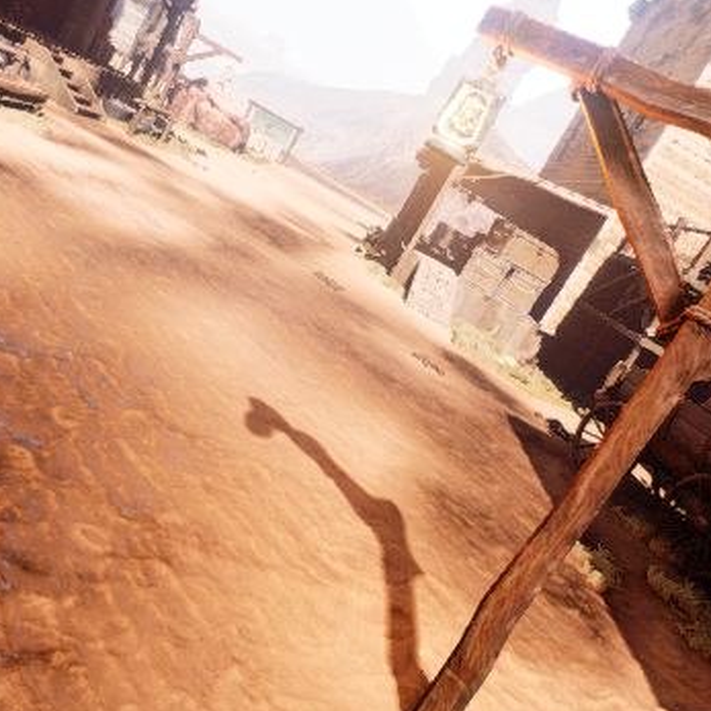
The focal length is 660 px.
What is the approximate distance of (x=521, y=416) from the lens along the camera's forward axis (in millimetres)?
10565

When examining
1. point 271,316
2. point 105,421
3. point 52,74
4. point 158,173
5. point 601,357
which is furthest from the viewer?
point 601,357

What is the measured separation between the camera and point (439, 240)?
92.5 feet

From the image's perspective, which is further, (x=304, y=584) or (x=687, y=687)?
(x=687, y=687)

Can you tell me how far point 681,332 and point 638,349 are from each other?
10.8 m

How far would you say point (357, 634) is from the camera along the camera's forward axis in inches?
141

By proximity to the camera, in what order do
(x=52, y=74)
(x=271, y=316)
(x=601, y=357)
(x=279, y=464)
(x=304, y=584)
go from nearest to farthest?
(x=304, y=584) < (x=279, y=464) < (x=271, y=316) < (x=52, y=74) < (x=601, y=357)

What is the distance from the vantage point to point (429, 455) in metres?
6.64

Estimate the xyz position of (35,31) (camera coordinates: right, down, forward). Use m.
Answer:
(-7.73, -7.87, 15.25)

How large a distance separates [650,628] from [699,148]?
13.2 m

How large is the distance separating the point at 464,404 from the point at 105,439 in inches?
242

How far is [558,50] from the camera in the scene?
285cm

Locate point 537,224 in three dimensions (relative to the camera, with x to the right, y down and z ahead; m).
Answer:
(6.02, -4.41, 21.44)

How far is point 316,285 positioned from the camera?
36.9 ft

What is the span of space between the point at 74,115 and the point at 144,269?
8.88 meters

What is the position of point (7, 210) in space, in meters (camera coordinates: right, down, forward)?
(-3.51, -1.49, 6.48)

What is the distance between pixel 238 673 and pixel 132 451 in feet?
4.97

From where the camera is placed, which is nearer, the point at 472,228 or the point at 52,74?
the point at 52,74

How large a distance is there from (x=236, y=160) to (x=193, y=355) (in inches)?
801

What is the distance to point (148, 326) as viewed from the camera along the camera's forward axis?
574 cm

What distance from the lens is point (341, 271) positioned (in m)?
13.9

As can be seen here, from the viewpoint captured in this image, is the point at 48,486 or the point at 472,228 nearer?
the point at 48,486

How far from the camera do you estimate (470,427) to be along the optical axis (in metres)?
8.40
